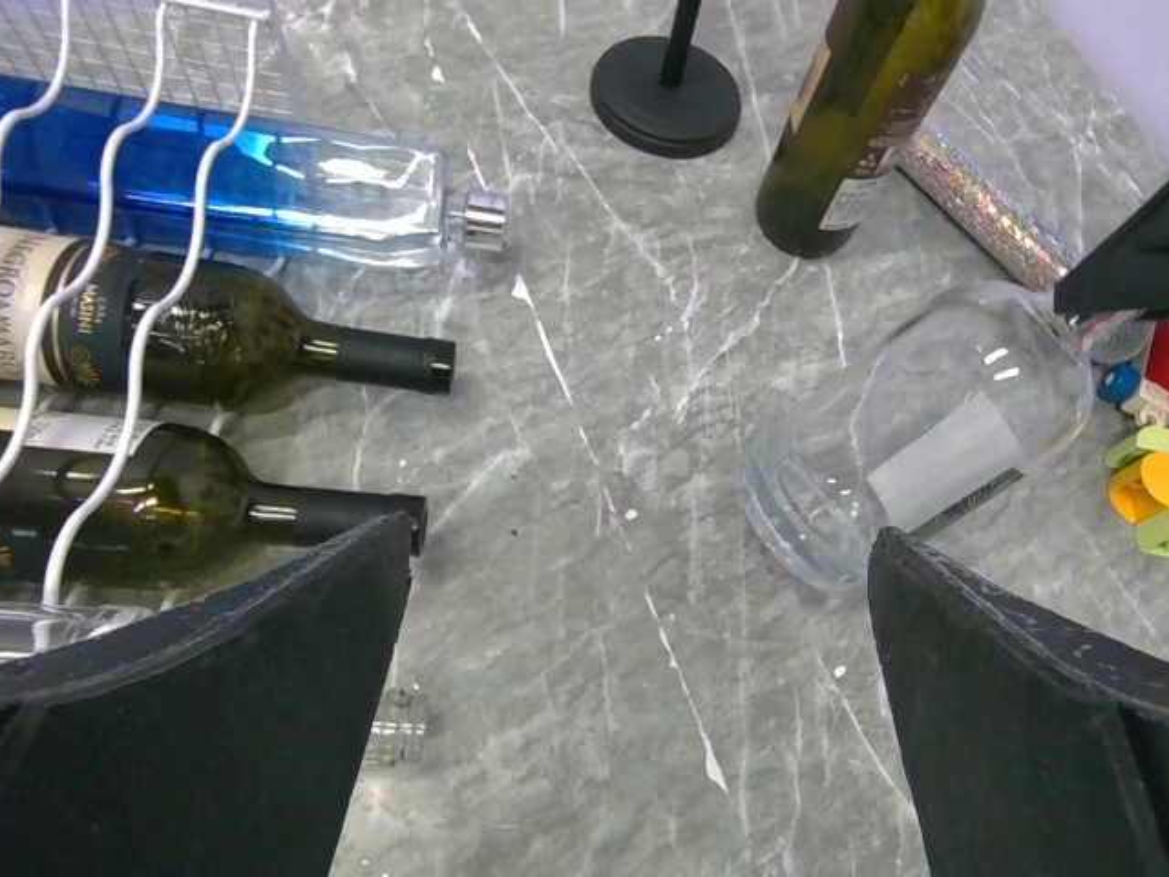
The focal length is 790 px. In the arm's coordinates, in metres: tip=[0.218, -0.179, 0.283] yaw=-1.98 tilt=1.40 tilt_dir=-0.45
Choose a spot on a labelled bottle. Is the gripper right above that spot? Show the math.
Labelled bottle: pixel (326, 192)
Spot straight below the gripper: (526, 746)
Error right in the image ≈ -0.139 m
Error up in the image ≈ 0.265 m
Image right, in the arm's axes = (cos(yaw), sin(yaw)) = (cos(-1.98), sin(-1.98)) = (-0.398, -0.917)
Image up, in the arm's axes = (-sin(yaw), cos(yaw)) = (0.917, -0.398)
Move = error right × image right + error up × image up = -0.139 × (-0.398, -0.917) + 0.265 × (0.917, -0.398) = (0.298, 0.022) m
Goal = tip + move = (0.218, -0.179) + (0.298, 0.022) = (0.516, -0.157) m
Distance to move = √(0.298² + 0.022²) = 0.299 m
Lined up (within 0.02 m)? 0.299 ≥ 0.02, so no
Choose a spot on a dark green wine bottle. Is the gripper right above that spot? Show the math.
Dark green wine bottle: pixel (190, 510)
Spot straight below the gripper: (526, 746)
Error right in the image ≈ -0.155 m
Error up in the image ≈ 0.079 m
Image right, in the arm's axes = (cos(yaw), sin(yaw)) = (cos(-1.98), sin(-1.98)) = (-0.398, -0.917)
Image up, in the arm's axes = (-sin(yaw), cos(yaw)) = (0.917, -0.398)
Move = error right × image right + error up × image up = -0.155 × (-0.398, -0.917) + 0.079 × (0.917, -0.398) = (0.134, 0.111) m
Goal = tip + move = (0.218, -0.179) + (0.134, 0.111) = (0.352, -0.068) m
Distance to move = √(0.134² + 0.111²) = 0.174 m
Lined up (within 0.02 m)? 0.174 ≥ 0.02, so no
